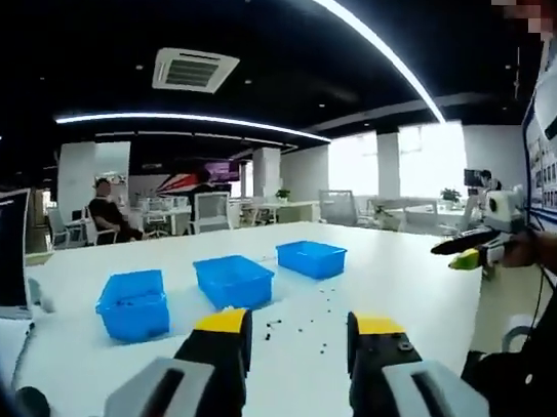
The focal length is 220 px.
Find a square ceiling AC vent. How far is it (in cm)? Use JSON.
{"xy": [181, 69], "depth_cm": 174.8}
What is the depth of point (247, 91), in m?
2.782
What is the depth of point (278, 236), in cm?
101.2
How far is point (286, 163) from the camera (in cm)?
609.0
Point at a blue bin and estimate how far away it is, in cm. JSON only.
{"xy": [317, 260], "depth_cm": 48.0}
